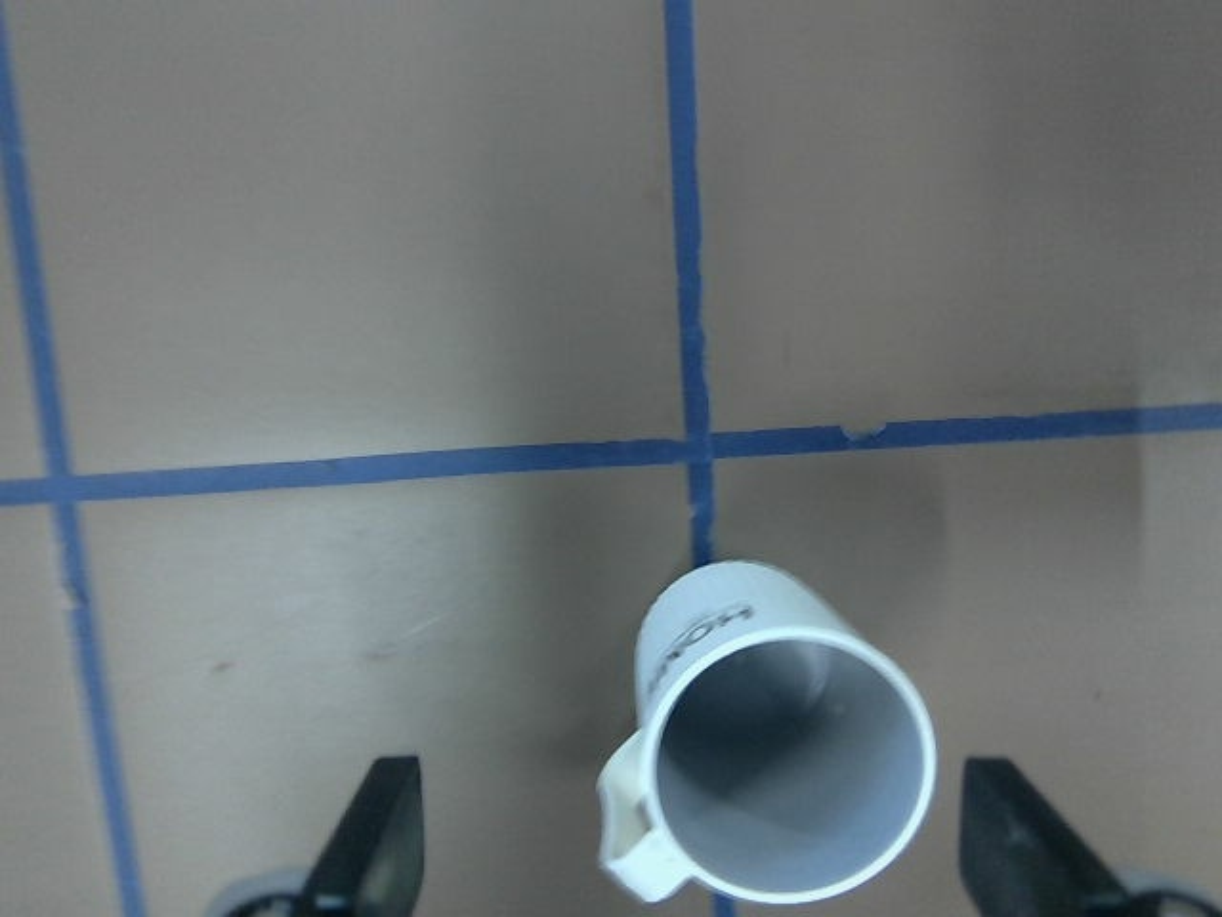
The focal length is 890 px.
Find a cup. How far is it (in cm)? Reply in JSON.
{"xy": [825, 746], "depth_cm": 31.4}
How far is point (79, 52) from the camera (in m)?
0.314
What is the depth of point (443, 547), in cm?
33.9
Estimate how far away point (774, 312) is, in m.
0.329
